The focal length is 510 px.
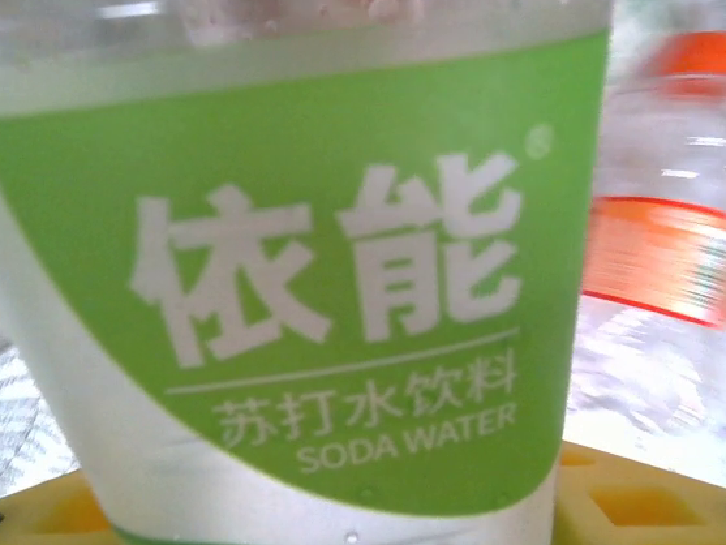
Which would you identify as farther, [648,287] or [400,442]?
[648,287]

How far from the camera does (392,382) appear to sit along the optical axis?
5.4 cm

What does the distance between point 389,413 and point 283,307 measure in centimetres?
1.6

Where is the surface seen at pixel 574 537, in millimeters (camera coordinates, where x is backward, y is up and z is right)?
(-60, -32, 25)

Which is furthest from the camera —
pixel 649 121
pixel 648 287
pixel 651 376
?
pixel 651 376

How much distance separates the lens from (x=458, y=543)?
0.06 m

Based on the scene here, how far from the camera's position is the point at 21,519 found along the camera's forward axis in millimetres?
62

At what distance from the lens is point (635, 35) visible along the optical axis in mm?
225

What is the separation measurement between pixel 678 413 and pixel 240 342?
30.3cm

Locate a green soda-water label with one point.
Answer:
[327,296]

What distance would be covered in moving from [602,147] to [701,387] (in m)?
0.15

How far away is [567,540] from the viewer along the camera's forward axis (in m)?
0.06

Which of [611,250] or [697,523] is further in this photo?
[611,250]

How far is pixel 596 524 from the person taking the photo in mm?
61

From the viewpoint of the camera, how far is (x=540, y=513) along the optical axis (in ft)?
0.20

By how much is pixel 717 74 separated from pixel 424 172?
8.24 inches

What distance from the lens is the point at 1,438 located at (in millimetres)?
170

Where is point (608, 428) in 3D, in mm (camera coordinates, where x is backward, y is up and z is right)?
(-263, -81, 127)
